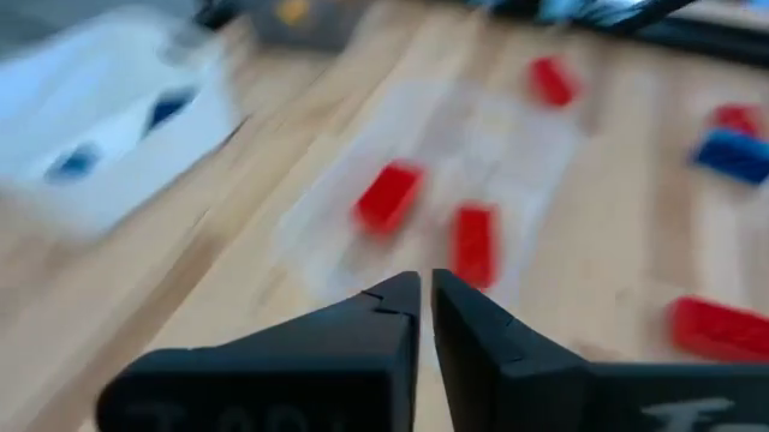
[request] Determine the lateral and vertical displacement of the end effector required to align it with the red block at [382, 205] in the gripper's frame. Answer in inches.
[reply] 0.6 inches left; 1.6 inches down
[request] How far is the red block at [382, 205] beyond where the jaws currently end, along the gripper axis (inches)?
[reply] 7.9 inches
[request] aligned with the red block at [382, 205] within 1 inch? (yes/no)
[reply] No
